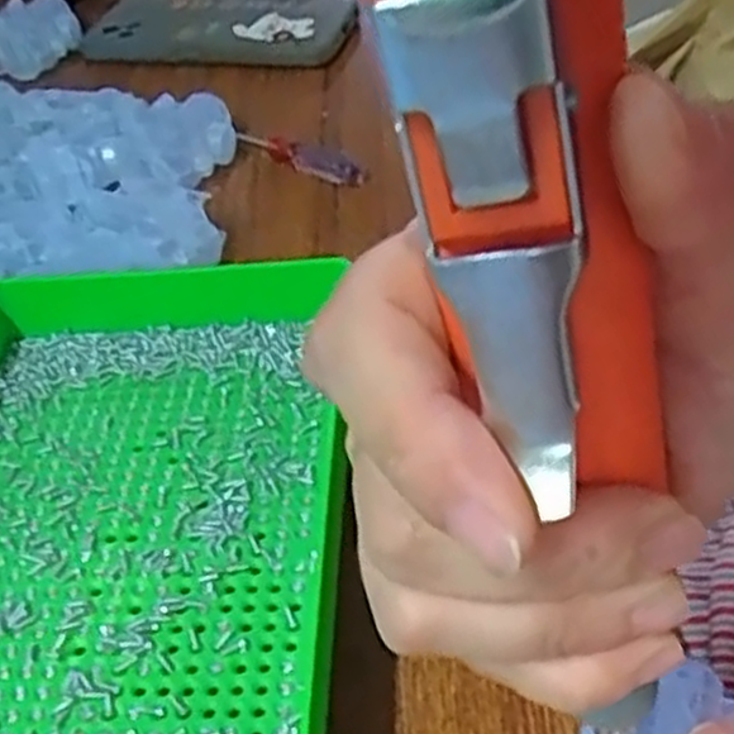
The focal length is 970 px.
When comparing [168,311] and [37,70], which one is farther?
[37,70]

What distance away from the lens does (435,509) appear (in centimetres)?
13.9

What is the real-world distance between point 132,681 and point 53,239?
0.229m

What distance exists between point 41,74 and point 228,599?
424mm

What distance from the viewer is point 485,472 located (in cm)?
13.5

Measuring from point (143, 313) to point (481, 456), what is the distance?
0.906ft

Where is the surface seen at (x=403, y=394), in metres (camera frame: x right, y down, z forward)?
(0.005, 0.004, 0.141)

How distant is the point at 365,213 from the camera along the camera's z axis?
468mm

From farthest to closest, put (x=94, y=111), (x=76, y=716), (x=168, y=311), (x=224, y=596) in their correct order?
(x=94, y=111)
(x=168, y=311)
(x=224, y=596)
(x=76, y=716)

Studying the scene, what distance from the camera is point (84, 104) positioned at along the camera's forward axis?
0.522 m

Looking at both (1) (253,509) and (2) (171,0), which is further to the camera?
(2) (171,0)

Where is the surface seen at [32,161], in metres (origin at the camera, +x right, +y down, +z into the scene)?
(-0.154, -0.093, 0.466)

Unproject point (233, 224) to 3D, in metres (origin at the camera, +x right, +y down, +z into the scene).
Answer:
(-0.062, -0.065, 0.467)

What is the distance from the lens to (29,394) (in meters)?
0.372

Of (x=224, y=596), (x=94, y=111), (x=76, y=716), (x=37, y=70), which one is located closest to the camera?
(x=76, y=716)

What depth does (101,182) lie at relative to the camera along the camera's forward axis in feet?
1.544

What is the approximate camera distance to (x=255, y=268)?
0.374 m

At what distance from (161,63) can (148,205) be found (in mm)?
199

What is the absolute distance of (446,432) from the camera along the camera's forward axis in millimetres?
137

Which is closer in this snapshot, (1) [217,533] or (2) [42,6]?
(1) [217,533]

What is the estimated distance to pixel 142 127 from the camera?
0.494 m

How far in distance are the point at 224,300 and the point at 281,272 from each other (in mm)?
26

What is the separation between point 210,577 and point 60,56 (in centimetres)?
42.1
